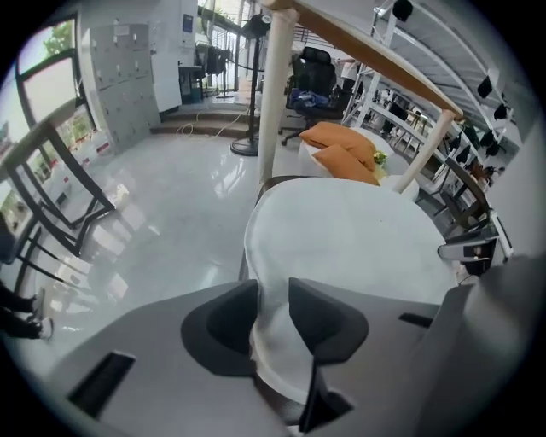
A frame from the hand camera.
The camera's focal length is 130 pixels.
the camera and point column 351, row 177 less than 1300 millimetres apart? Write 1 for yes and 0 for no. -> 1
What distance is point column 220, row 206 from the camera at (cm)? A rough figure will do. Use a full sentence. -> Point column 220, row 206 lies at roughly 79 centimetres from the camera.
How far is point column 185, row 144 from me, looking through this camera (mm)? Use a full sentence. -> The camera is separated from point column 185, row 144 by 1298 millimetres.
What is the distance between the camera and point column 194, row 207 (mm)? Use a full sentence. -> Point column 194, row 207 sits 763 millimetres from the camera.
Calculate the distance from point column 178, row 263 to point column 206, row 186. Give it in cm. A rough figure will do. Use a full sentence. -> The segment joining point column 178, row 263 and point column 206, row 186 has a length of 57 centimetres.
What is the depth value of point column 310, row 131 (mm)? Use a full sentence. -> In camera coordinates, point column 310, row 131 has a depth of 875 millimetres.
